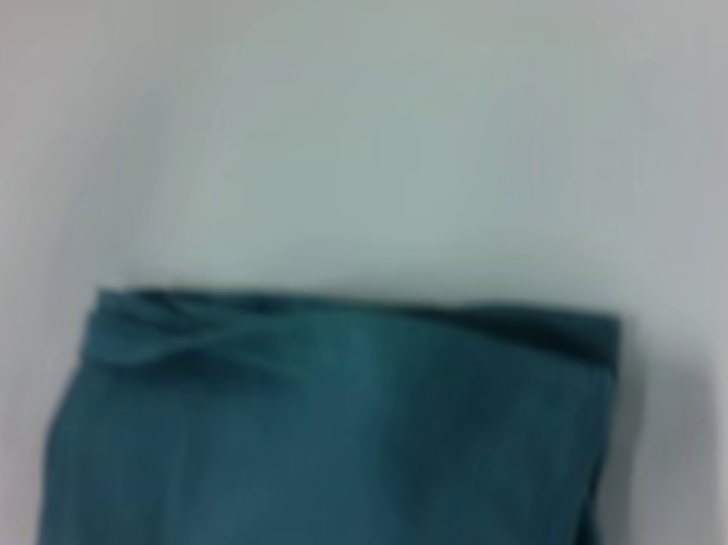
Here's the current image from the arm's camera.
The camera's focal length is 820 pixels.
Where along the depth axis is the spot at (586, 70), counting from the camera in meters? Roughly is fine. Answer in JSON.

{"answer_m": 0.32}

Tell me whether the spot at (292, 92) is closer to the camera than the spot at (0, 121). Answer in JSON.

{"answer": true}

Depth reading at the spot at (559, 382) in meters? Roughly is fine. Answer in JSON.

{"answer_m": 0.27}

